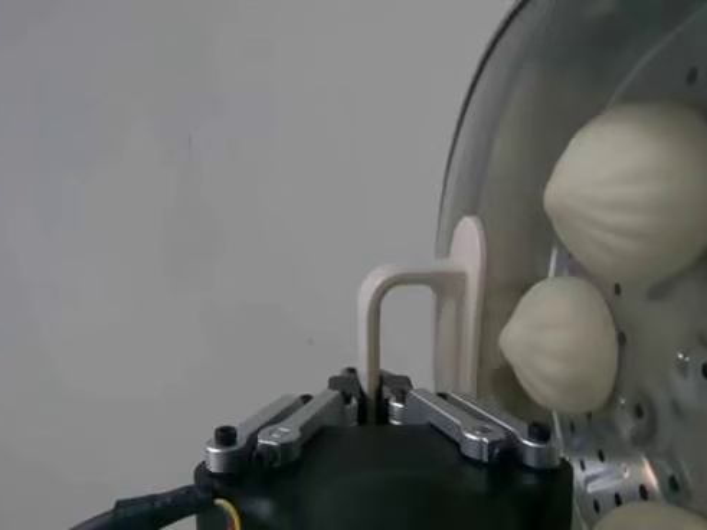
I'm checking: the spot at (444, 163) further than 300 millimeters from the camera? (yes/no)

Yes.

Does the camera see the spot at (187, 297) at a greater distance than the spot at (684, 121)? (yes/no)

Yes.

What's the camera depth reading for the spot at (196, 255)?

It's about 530 millimeters away.

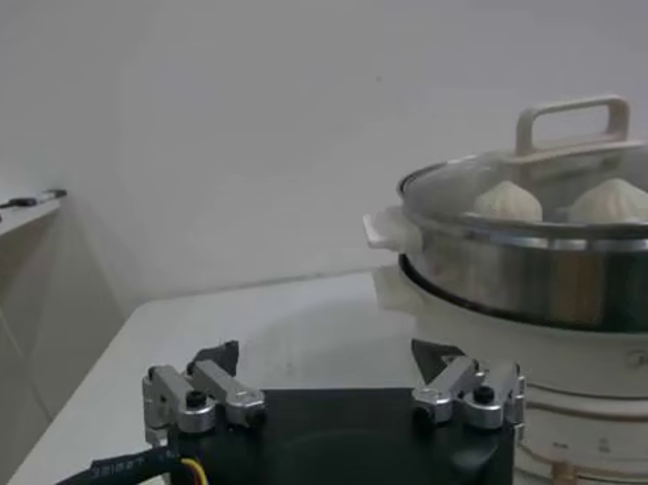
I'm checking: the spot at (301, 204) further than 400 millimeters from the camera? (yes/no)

Yes.

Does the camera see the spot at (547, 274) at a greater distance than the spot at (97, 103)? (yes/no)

No.

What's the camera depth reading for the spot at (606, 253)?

It's about 263 millimeters away.

